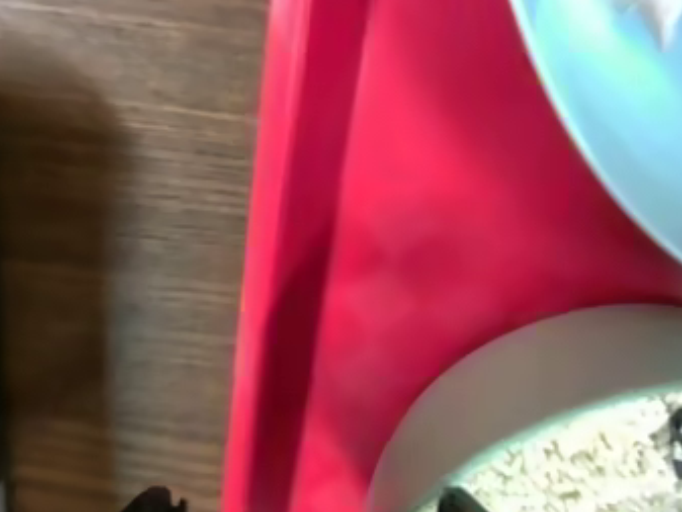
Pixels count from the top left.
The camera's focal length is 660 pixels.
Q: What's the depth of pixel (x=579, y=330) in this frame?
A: 12.3 cm
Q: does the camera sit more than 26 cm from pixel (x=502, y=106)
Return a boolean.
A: False
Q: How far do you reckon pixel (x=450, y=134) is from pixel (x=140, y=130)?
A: 5.7 cm
